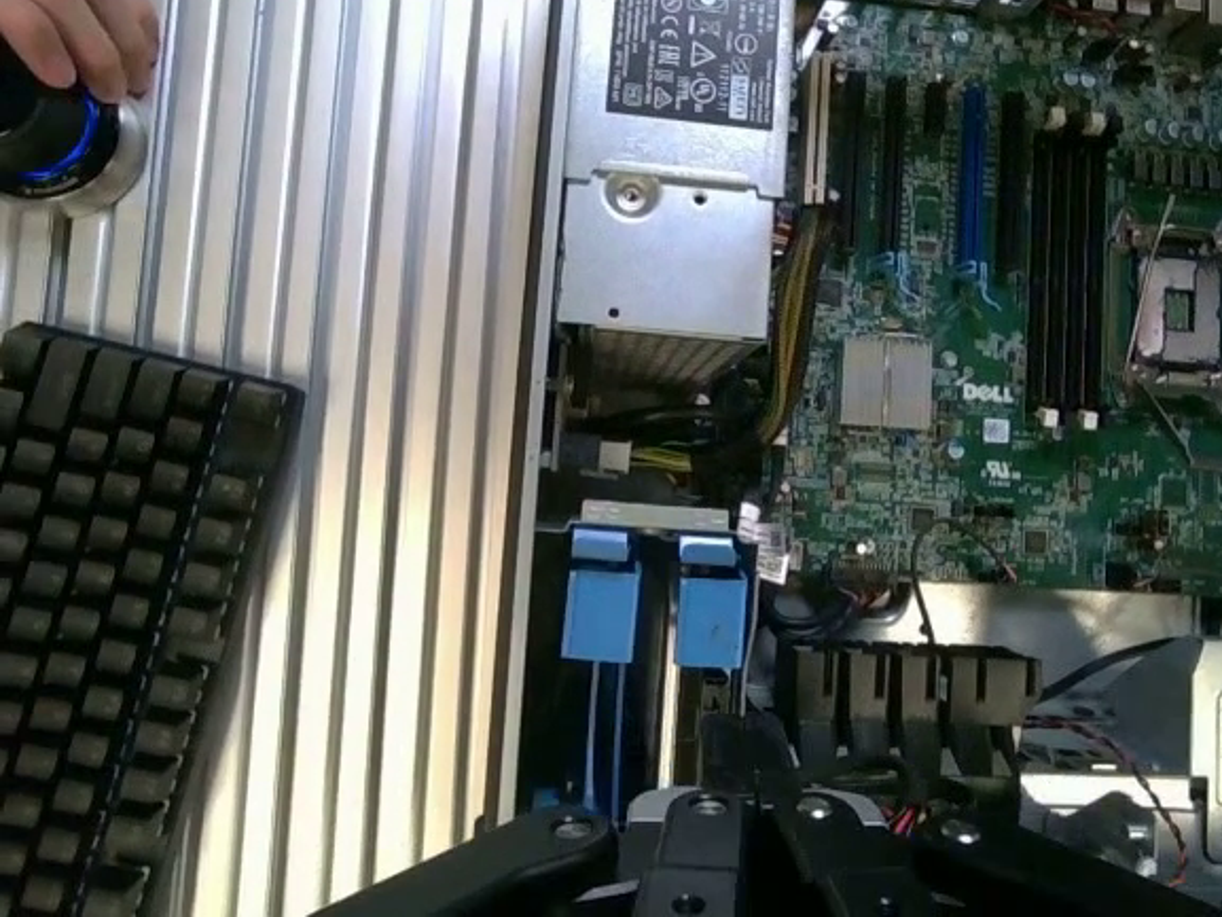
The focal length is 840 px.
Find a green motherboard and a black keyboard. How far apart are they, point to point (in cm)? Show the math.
Green motherboard: pixel (1059, 325), depth: about 40.6 cm
Black keyboard: pixel (128, 600), depth: about 34.2 cm
Gap in the image plane: about 43.3 cm
Depth gap = 40.6 - 34.2 = 6.4 cm
Total distance = sqrt(gap in the image plane^2 + depth gap^2) = sqrt(43.3^2 + 6.4^2) = 43.8 cm
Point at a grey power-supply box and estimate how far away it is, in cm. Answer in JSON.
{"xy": [678, 113], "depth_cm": 24.5}
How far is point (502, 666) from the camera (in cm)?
22.9
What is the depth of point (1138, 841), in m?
0.257
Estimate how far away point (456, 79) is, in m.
0.410
